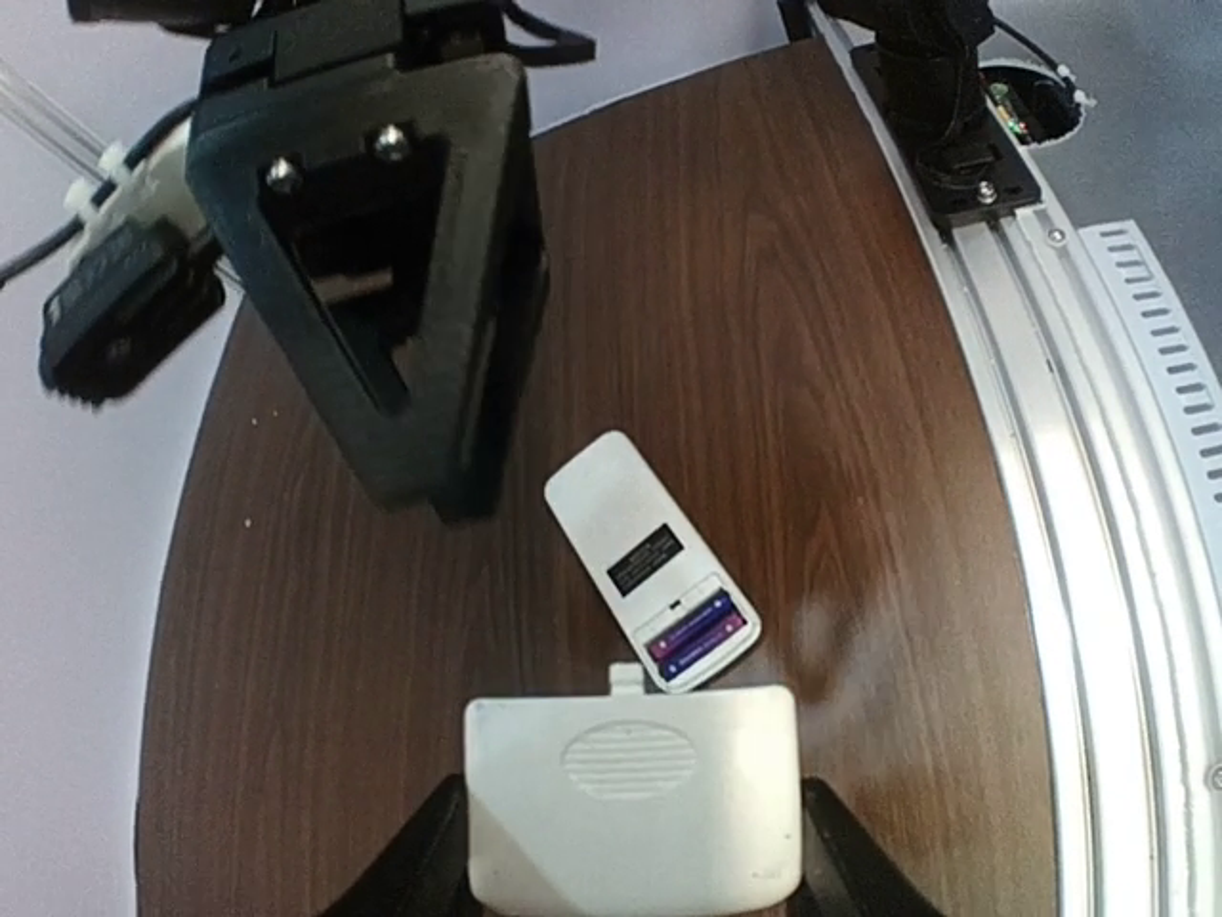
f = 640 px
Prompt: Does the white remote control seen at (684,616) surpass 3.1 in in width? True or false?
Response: false

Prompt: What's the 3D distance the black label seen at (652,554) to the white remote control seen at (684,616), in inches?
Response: 1.3

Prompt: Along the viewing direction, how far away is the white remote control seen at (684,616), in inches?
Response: 11.0

